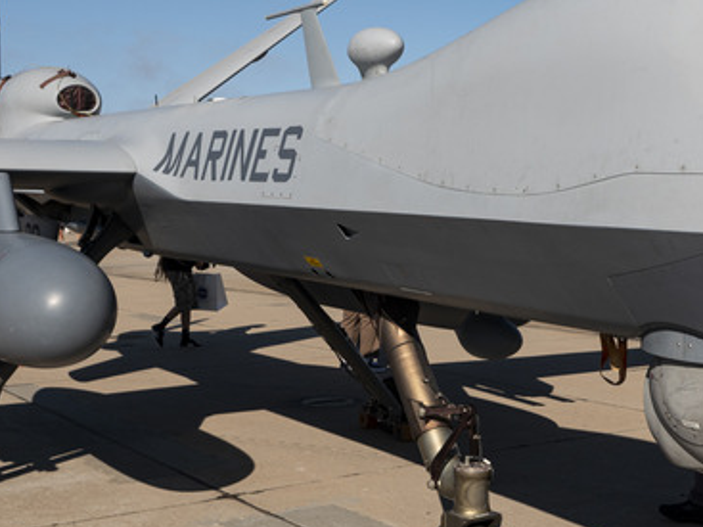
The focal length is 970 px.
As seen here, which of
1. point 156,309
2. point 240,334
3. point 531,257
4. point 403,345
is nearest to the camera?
point 531,257

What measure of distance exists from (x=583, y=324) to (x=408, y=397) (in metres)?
1.63

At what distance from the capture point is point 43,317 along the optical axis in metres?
5.79

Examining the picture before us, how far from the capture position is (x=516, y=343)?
7.27m

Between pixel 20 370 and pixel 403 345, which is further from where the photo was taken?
pixel 20 370

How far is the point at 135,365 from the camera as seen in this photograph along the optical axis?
46.5 feet

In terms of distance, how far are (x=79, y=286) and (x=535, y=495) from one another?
3.78 metres

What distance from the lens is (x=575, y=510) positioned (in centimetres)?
703

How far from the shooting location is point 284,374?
43.3ft

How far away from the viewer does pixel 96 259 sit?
28.9ft

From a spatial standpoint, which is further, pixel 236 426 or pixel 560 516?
pixel 236 426

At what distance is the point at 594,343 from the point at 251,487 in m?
9.63

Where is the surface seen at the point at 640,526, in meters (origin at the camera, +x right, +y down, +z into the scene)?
(2.01, 1.82, 6.63)

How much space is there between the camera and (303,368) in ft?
44.8

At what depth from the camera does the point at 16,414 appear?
1085 cm

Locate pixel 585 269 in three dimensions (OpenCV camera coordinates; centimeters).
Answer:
(110, 3, 448)

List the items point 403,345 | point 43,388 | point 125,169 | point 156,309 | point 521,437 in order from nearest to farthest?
point 403,345 < point 125,169 < point 521,437 < point 43,388 < point 156,309

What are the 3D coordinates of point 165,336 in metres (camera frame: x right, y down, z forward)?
(-3.15, 1.24, 16.81)

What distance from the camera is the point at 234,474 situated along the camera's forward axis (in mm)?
8221

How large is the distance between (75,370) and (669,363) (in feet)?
35.5

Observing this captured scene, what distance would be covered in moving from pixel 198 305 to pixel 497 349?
228 inches

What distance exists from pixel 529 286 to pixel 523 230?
410 mm

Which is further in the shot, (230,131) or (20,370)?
(20,370)
